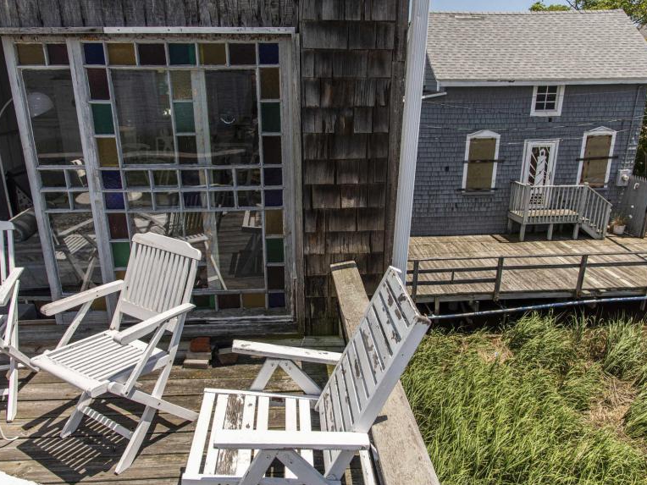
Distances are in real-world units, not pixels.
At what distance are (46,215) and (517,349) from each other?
16.2ft

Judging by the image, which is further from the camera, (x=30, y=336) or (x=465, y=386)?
(x=465, y=386)

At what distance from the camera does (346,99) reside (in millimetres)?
2841

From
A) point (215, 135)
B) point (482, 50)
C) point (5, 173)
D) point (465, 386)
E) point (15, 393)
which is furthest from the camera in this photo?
point (482, 50)

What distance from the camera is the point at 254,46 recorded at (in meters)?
2.87

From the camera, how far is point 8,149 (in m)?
5.56

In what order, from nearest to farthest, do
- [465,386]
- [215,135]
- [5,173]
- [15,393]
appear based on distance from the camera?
[15,393] < [215,135] < [465,386] < [5,173]

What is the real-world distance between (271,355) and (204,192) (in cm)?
140

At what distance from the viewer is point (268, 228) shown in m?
3.26

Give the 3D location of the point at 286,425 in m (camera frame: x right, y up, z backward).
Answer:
(-0.16, -0.77, -2.04)

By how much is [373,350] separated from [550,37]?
1088 cm

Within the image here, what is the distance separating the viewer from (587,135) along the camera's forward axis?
1021 cm

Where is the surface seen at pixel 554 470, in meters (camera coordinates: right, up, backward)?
(1.53, -1.51, -3.23)

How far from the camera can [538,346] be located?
538cm

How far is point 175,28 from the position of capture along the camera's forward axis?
2.68 meters

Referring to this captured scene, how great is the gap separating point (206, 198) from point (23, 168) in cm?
375

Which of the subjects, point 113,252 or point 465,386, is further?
point 465,386

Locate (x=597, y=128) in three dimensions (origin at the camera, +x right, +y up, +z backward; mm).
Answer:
(5745, 2398, -10200)

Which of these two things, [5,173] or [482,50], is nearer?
[5,173]

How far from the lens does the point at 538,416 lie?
12.8 feet

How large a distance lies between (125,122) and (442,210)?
825 centimetres

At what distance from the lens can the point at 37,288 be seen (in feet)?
12.2

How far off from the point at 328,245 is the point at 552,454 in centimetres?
211
